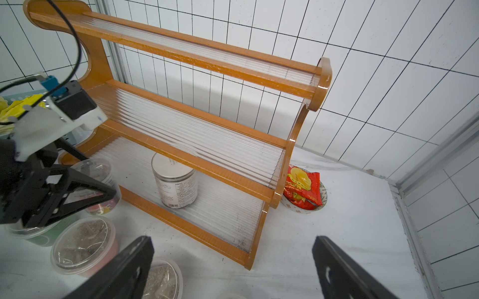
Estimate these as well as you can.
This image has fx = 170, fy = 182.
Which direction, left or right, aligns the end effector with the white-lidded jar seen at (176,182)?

From what I can see, left.

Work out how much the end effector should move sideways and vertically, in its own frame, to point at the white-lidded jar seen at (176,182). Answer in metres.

Move the gripper 0.106 metres to the left and 0.100 metres down.

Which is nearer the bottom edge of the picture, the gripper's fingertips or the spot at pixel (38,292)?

The spot at pixel (38,292) is closer to the bottom edge than the gripper's fingertips.

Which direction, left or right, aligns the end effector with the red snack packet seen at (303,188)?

From what I can see, right.

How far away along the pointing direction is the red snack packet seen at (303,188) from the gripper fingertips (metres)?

Looks like 0.251 metres.

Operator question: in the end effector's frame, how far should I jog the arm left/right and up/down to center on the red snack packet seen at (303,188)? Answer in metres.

The sideways and vertical offset from the gripper's axis to the red snack packet seen at (303,188) is 0.163 metres to the right and 0.163 metres down.

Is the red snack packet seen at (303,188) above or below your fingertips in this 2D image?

In the 2D image, the red snack packet seen at (303,188) is above the fingertips.

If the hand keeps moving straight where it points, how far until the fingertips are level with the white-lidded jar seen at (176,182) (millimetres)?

188 millimetres.

